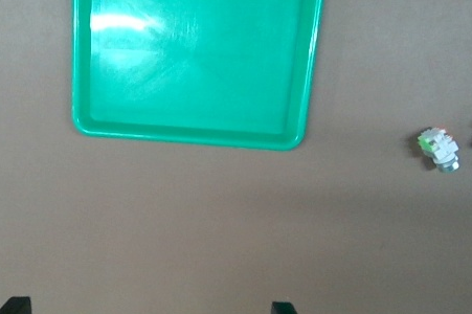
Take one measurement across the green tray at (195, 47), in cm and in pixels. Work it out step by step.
True span ≈ 33.8 cm
Edges: (73, 44), (315, 56)
Apparent span = √((315 - 73)² + (56 - 44)²) = 242 px
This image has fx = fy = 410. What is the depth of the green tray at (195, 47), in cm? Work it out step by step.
Distance from the camera = focal length · true span / apparent span = 410 · 33.8 / 242 = 57.3 cm
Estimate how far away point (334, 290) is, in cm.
66.4
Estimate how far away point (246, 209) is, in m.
0.64
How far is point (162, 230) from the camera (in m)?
0.66
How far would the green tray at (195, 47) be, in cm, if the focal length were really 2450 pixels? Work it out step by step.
Distance from the camera = focal length · true span / apparent span = 2450 · 33.8 / 242 = 342.2 cm
